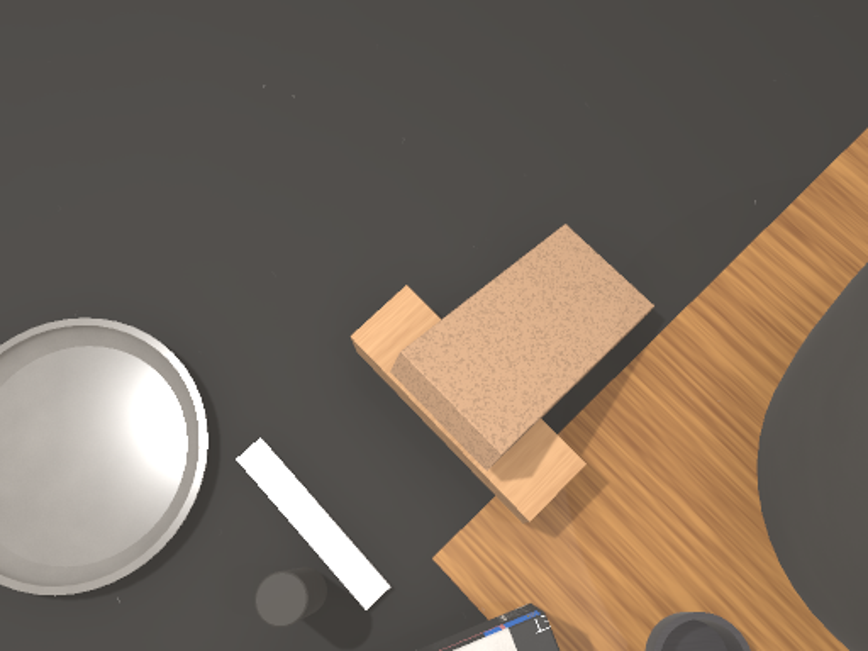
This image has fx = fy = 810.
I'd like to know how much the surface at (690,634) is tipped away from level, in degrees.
Approx. 0 deg.
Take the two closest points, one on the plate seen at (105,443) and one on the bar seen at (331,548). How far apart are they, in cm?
Approx. 1.4 centimetres.
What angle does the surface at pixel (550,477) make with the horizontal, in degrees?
Approx. 0 deg.
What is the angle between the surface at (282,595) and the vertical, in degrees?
Approx. 90 deg.
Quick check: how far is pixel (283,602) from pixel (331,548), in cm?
Approx. 6.0 centimetres.
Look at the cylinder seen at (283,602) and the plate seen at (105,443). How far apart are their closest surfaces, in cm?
Approx. 5.6 centimetres.
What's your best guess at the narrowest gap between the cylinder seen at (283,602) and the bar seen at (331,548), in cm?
Approx. 0.6 centimetres.
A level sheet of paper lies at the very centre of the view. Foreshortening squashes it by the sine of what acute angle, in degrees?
Approx. 75 deg.
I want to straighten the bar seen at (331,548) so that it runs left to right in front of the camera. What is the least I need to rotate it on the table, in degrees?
Approx. 47 deg.
